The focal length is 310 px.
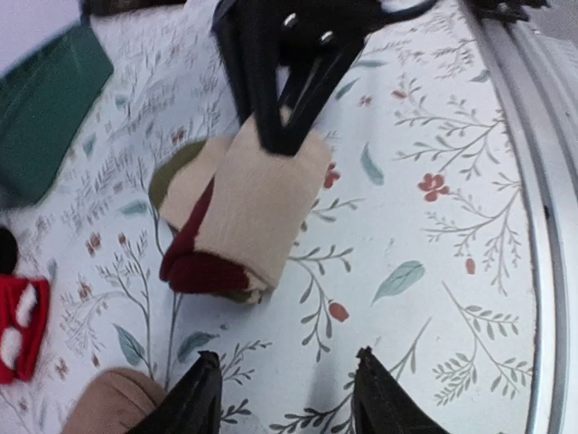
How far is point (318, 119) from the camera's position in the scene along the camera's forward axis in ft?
0.659

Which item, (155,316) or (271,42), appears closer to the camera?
(271,42)

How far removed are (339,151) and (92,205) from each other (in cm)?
19.2

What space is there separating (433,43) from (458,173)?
0.474 feet

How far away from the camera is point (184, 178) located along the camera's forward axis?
18.2cm

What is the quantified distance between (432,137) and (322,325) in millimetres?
130

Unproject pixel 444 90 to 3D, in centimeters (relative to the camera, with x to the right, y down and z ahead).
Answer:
(11.6, -8.9, 19.3)

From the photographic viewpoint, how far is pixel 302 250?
6.21 inches

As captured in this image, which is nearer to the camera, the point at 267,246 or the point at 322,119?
the point at 267,246

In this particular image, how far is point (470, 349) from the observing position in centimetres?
11.4

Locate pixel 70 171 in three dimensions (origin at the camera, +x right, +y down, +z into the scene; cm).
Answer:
(-20.7, -4.0, 24.5)

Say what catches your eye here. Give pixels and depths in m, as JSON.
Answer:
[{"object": "socks", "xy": [248, 212], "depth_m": 0.122}, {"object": "desk", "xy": [452, 271], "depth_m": 0.134}]

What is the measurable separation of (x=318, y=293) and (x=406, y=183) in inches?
3.07

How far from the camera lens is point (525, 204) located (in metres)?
0.139

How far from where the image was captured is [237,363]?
136mm

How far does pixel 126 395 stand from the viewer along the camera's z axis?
12.1cm

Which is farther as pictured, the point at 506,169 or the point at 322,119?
the point at 322,119

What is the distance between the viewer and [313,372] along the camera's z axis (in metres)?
0.127
